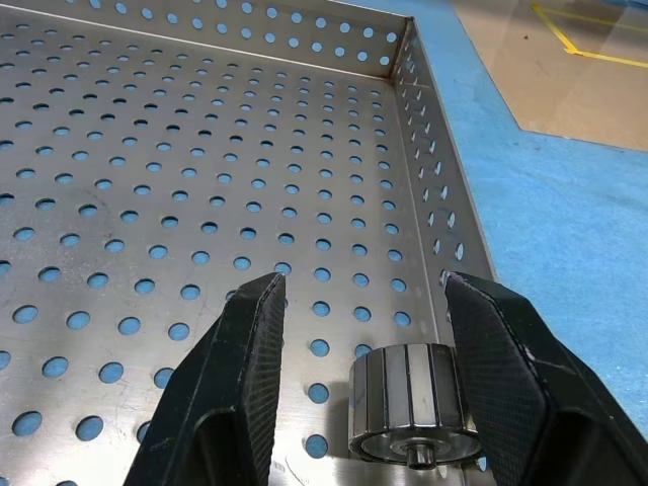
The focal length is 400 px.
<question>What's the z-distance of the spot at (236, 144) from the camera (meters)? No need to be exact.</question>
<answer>0.20</answer>
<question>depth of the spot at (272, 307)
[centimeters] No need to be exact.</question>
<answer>9</answer>
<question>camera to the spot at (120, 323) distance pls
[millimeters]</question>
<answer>134</answer>
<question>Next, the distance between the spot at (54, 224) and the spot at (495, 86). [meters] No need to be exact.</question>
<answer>0.30</answer>
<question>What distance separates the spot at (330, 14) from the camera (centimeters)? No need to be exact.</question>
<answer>25</answer>
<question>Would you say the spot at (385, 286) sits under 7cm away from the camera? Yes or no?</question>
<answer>No.</answer>
